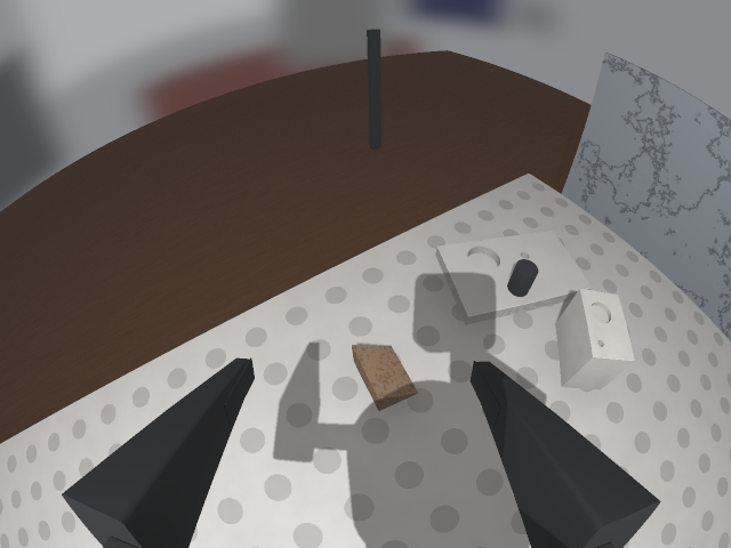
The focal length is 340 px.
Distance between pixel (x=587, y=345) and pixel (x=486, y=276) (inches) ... 6 in
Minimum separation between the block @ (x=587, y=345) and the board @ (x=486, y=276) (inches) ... 1 in
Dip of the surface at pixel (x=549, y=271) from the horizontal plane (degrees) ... 0°
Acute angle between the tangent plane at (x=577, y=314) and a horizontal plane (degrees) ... 90°
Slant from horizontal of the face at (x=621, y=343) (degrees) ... 0°
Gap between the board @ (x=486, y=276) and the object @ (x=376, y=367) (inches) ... 3 in
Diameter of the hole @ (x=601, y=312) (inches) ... 1 in
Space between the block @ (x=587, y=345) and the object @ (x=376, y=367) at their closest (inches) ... 6 in
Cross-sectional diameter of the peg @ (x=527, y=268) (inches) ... 1 in
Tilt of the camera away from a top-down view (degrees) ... 41°
